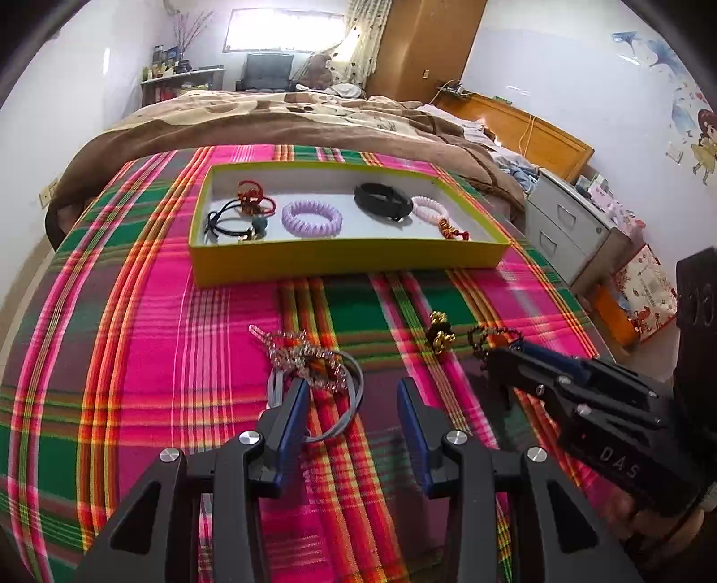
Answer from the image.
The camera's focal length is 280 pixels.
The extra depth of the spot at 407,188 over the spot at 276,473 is 251 millimeters.
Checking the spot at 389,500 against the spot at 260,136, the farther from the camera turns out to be the spot at 260,136.
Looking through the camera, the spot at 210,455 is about 70 millimeters away.
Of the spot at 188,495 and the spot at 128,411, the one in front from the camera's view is the spot at 188,495.
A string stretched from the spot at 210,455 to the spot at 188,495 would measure 16 millimeters.
